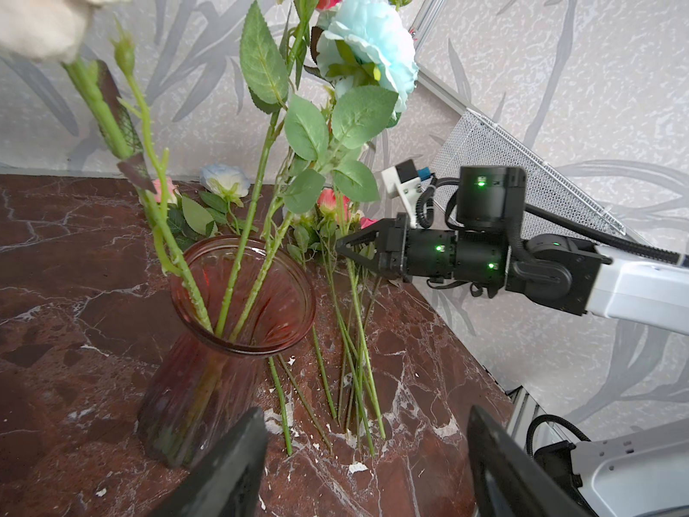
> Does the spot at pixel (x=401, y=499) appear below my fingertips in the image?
Yes.
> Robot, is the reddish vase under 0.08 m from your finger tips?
No.
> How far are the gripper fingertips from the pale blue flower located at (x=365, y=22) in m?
About 0.213 m.
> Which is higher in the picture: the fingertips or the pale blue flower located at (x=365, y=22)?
The pale blue flower located at (x=365, y=22).
